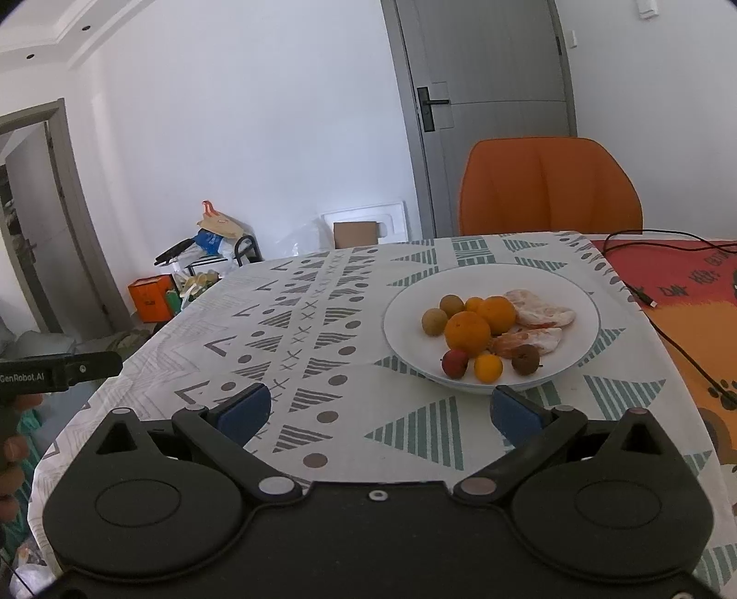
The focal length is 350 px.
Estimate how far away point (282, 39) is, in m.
1.402
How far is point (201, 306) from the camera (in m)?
0.555
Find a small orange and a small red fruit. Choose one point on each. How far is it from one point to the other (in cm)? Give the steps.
Small orange: at (466, 331), depth ≈ 29.6 cm
Small red fruit: at (454, 361), depth ≈ 27.8 cm
Difference in the image plane ≈ 2.7 cm
Depth difference = 29.6 - 27.8 = 1.8 cm
Straight-line distance = sqrt(difference in the image plane^2 + depth difference^2) = sqrt(2.7^2 + 1.8^2) = 3.2 cm
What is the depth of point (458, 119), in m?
1.507
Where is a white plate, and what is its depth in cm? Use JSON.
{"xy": [576, 298], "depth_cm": 30.7}
